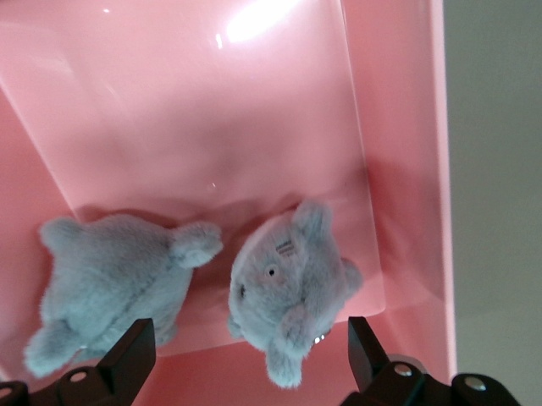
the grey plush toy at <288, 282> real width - 7 cm
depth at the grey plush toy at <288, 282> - 19 cm
